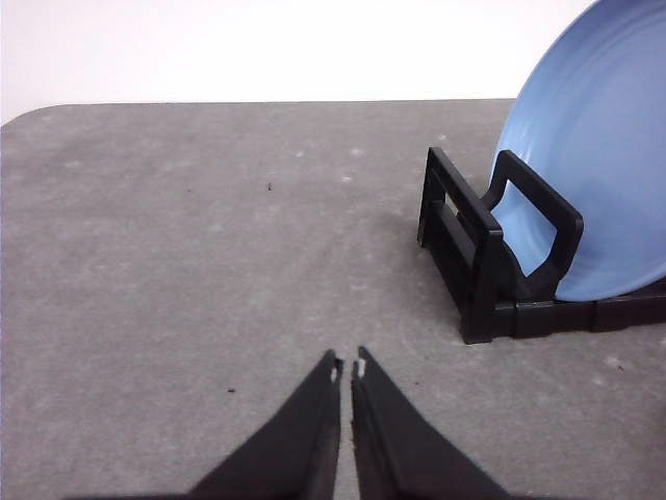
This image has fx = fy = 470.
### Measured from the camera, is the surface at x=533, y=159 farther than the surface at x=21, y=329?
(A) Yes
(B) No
A

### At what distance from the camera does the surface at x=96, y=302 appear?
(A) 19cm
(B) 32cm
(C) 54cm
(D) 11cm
B

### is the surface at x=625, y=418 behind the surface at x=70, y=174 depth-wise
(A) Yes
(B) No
B

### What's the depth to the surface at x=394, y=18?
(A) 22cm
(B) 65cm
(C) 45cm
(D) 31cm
B

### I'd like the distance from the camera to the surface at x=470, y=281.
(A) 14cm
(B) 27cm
B

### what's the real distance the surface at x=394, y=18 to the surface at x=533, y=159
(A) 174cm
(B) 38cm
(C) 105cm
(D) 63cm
B

